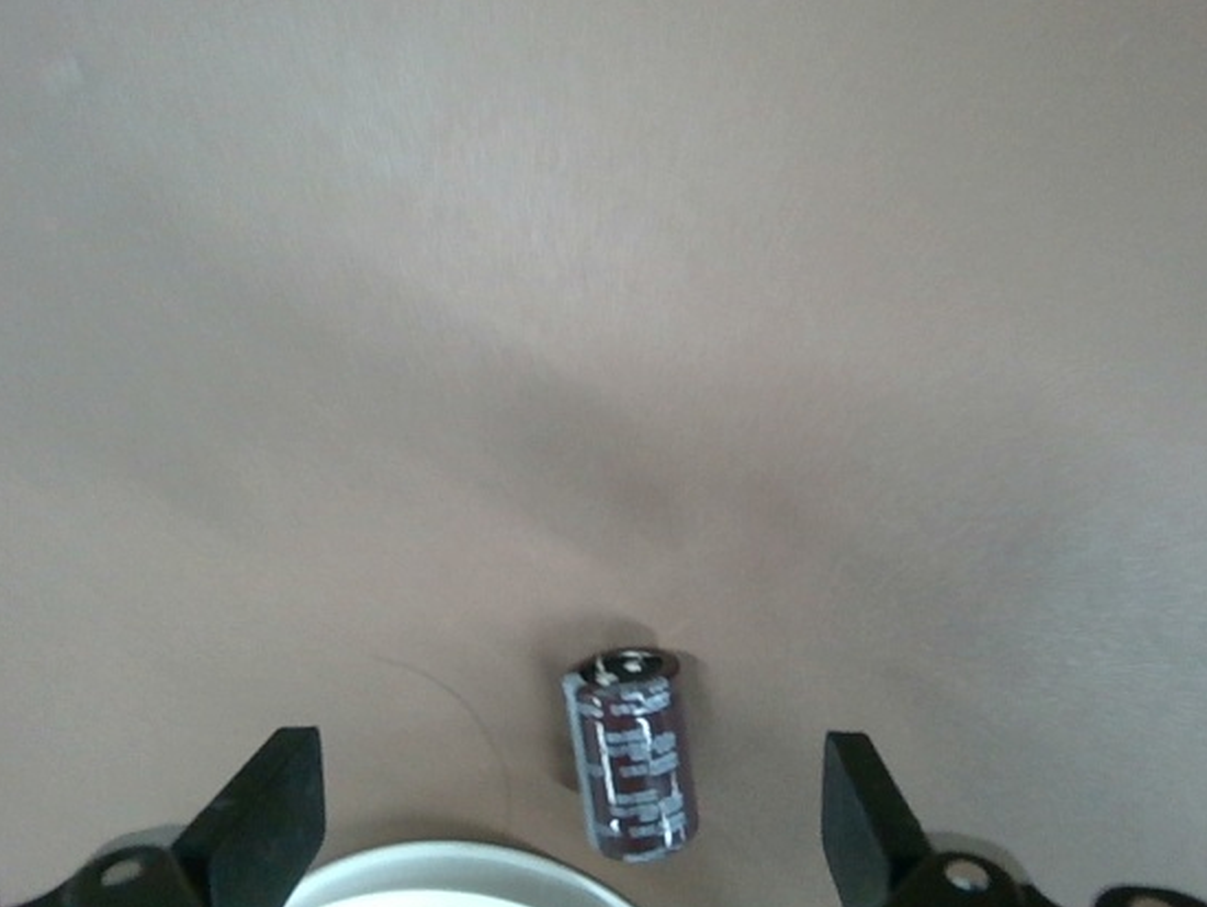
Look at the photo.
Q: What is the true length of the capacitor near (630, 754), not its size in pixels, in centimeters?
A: 5.1 centimeters
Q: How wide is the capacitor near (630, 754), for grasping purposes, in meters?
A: 0.028 meters
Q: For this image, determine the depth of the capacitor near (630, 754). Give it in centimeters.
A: 20.7 centimeters
